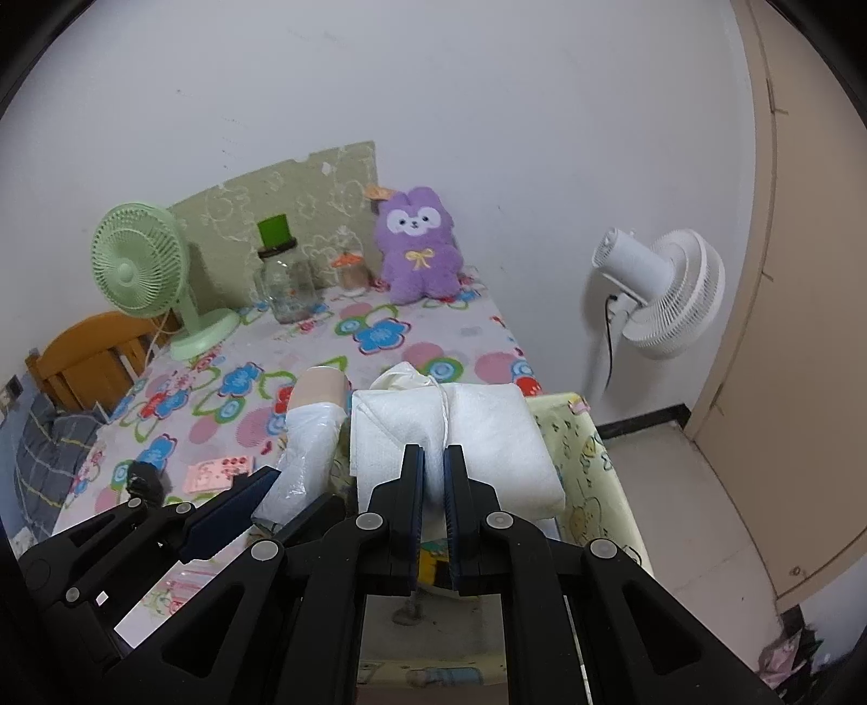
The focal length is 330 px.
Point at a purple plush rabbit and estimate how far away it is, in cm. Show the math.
Pixel: (422, 263)
Endpoints: (381, 249), (453, 239)
Size in the image = sqrt((453 - 381)^2 + (249 - 239)^2) = 73 px
Real size: about 12.2 cm
Distance from the camera = focal length * real size / size in the image = 330 * 12.2 / 73 = 55.2 cm
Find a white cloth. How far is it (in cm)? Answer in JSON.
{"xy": [489, 420], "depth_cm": 14.4}
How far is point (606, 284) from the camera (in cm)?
71.7
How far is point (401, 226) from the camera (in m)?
0.517
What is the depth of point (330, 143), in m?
0.490
